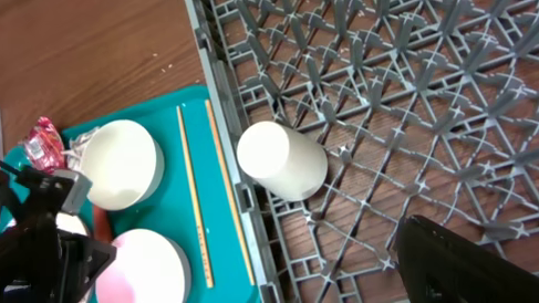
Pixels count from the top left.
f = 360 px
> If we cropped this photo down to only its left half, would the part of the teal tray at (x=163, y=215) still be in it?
yes
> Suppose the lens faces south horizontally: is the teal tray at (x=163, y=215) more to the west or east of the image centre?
east
